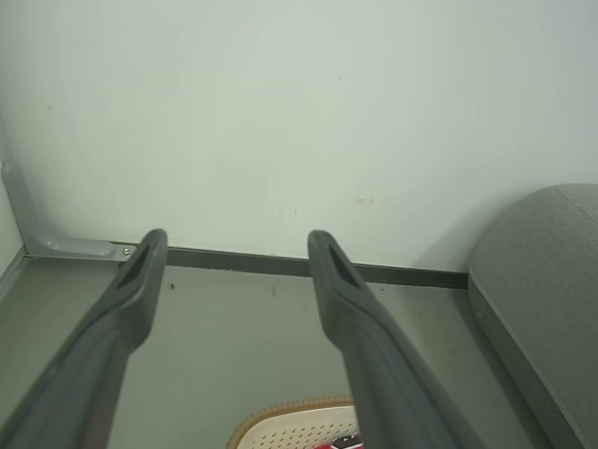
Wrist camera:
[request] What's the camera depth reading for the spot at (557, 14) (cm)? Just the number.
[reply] 54.7
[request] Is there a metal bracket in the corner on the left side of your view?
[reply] Yes, there is a metal bracket in the left corner.
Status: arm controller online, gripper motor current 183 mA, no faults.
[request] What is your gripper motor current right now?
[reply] 183 mA.
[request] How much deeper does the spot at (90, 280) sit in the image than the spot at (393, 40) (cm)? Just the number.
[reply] 10.8
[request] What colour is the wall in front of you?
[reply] White.
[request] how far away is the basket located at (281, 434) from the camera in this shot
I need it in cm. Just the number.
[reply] 42.9
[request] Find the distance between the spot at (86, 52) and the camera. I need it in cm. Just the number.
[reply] 47.0
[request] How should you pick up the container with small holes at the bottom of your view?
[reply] Grip its rim and keep it level.
